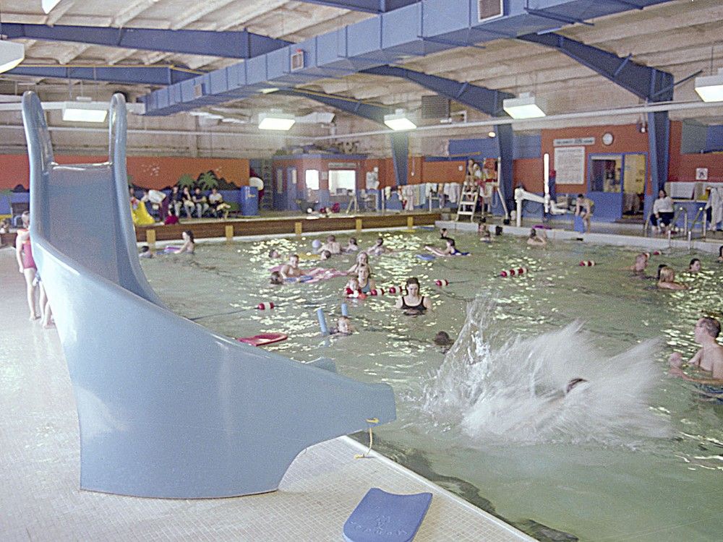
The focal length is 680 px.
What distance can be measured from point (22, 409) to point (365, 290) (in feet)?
21.4

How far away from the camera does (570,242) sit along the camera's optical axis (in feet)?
58.7

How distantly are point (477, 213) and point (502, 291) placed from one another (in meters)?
13.8

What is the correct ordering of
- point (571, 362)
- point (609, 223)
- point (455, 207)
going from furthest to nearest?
point (455, 207)
point (609, 223)
point (571, 362)

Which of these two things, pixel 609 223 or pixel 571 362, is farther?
pixel 609 223

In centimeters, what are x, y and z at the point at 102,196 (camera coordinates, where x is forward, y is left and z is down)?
(517, 198, -57)

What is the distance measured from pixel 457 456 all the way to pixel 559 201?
19200 mm

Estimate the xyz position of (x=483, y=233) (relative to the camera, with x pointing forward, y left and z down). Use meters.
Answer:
(18.94, -3.41, -1.04)

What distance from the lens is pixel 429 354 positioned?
7.47 m

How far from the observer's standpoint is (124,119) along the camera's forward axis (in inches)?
218

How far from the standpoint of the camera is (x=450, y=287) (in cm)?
1162

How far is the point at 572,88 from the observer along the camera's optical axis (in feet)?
67.1

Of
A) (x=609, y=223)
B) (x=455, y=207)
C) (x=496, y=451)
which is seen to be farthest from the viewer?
(x=455, y=207)

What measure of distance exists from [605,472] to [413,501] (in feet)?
5.49

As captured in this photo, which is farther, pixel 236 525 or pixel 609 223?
pixel 609 223

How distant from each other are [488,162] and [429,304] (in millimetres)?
14045

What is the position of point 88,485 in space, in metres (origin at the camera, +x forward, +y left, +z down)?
(3.71, 1.50, 1.18)

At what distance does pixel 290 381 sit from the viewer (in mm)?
3541

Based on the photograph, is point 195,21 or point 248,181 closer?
point 195,21

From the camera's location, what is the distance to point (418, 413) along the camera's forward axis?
224 inches

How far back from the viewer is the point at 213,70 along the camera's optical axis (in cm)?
1833

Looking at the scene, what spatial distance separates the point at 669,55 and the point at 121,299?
627 inches

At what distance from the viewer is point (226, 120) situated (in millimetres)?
22453
